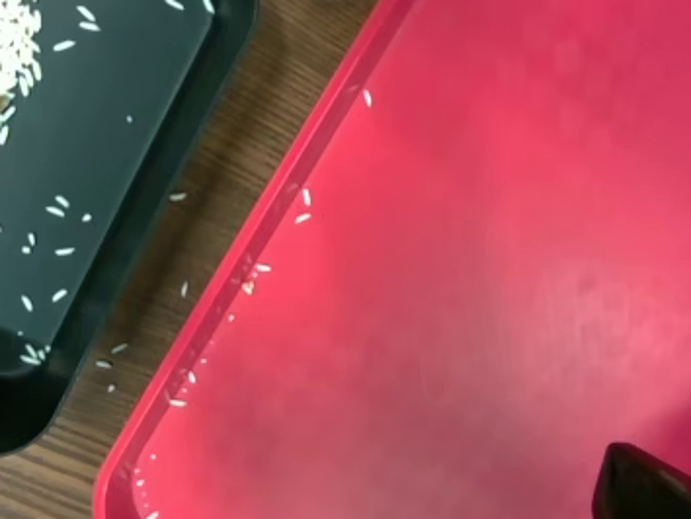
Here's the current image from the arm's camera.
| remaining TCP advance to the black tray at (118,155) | 149 millimeters |
